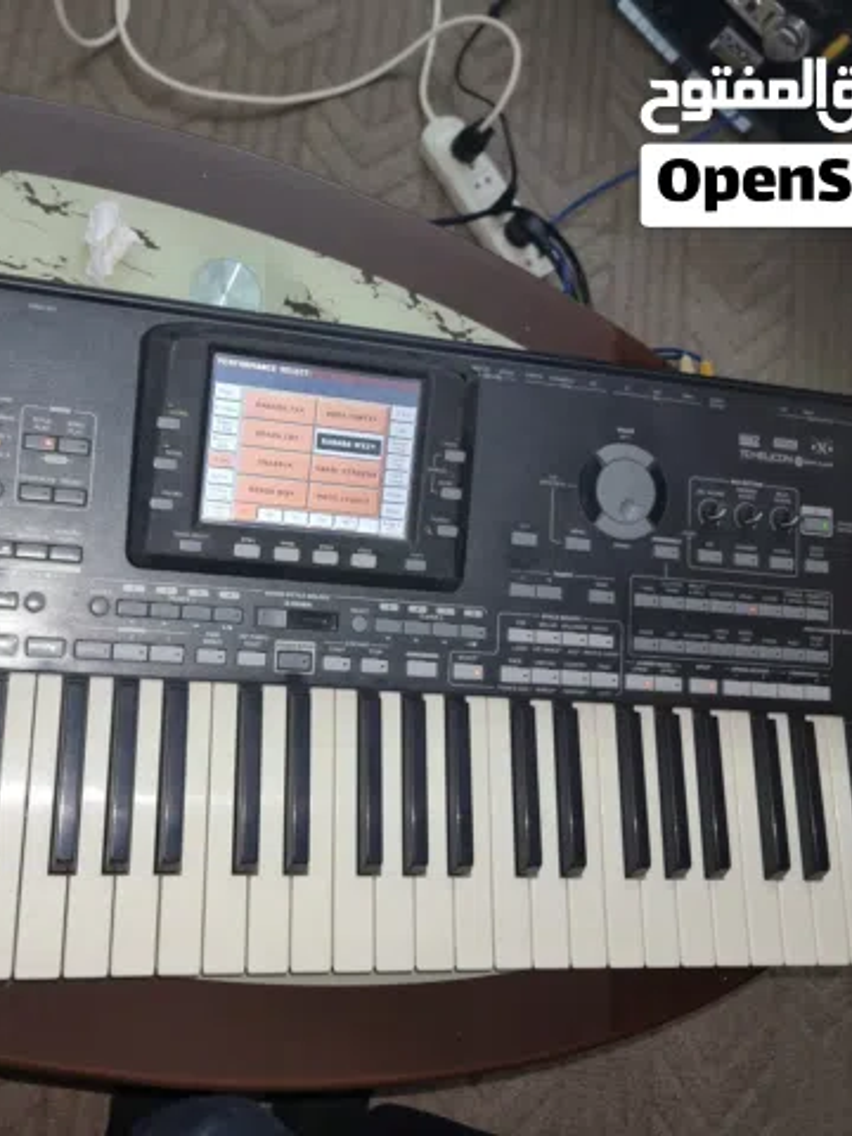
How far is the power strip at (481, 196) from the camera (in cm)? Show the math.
Edges: (432, 116), (540, 277)
Actual size: about 23.7 cm
Apparent size = sqrt((540 - 432)^2 + (277 - 116)^2) = 194 px
Focal length: about 1050 px
Distance = focal length * actual size / apparent size = 1050 * 23.7 / 194 = 128.3 cm
